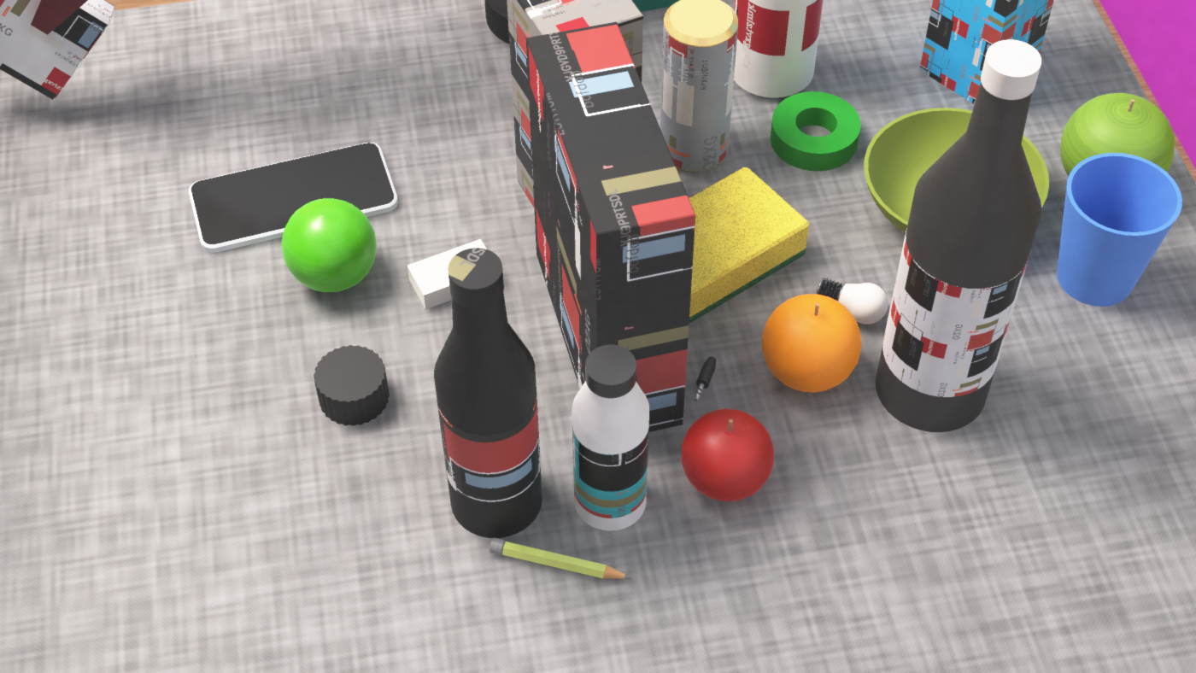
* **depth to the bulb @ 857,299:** 117.7 centimeters
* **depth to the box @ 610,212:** 97.8 centimeters
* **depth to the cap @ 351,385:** 112.9 centimeters
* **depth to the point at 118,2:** 273.3 centimeters
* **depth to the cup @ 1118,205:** 120.2 centimeters
